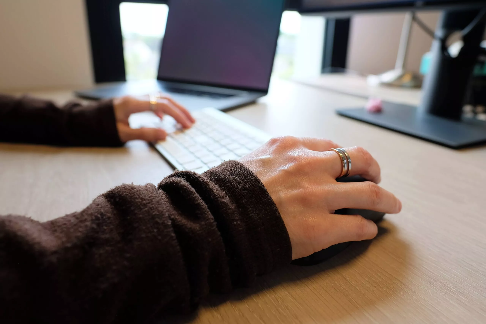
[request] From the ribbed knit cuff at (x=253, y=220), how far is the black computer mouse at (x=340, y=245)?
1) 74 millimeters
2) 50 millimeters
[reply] 1
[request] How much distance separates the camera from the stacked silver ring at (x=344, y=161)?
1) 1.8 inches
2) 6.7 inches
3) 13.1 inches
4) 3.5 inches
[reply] 3
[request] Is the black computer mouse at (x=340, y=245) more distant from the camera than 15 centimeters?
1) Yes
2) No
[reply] 1
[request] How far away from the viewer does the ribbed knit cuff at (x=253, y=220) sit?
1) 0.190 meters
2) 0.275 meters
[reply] 2
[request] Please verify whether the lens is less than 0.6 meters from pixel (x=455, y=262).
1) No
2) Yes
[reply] 2
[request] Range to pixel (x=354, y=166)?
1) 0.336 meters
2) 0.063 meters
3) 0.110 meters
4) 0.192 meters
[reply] 1
